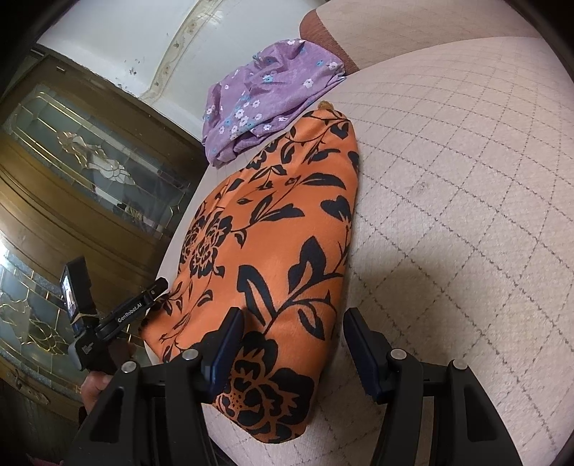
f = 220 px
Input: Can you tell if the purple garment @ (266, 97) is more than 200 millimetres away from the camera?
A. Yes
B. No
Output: A
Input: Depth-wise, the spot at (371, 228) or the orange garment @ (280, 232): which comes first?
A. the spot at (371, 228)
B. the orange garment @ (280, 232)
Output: B
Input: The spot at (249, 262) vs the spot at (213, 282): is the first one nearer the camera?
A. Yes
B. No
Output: A
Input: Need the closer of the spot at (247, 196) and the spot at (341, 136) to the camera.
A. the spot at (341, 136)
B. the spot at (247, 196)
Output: A
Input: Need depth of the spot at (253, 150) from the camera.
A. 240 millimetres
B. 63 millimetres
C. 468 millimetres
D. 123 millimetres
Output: C
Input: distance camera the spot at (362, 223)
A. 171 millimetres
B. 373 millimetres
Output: A
